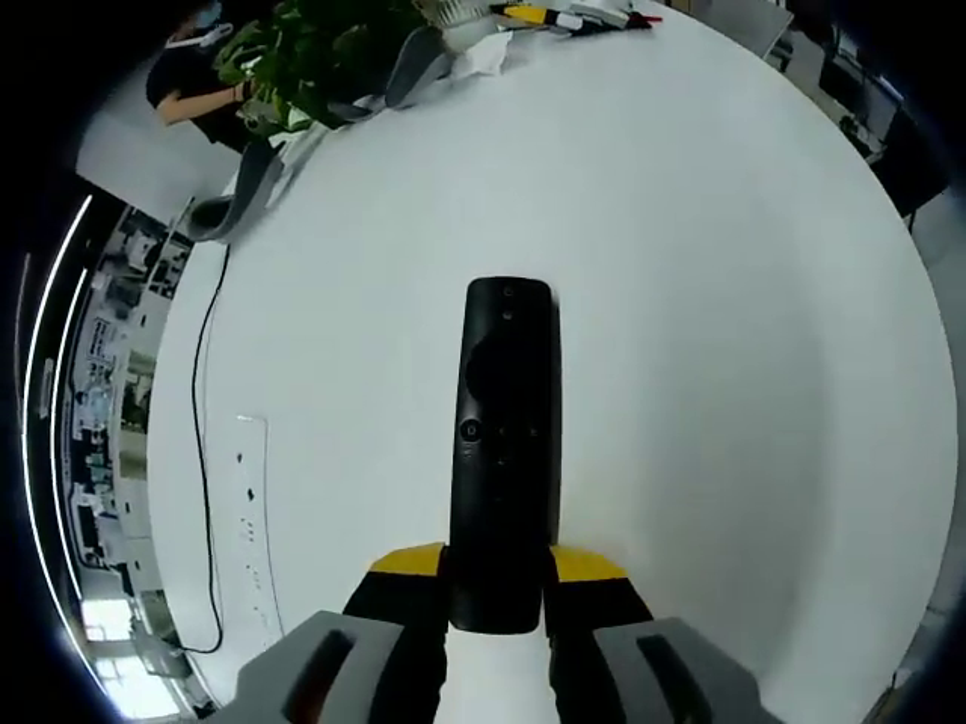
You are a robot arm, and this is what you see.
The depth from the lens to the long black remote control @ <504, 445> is 11.7 centimeters.
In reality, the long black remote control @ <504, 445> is 3.8 centimeters wide.
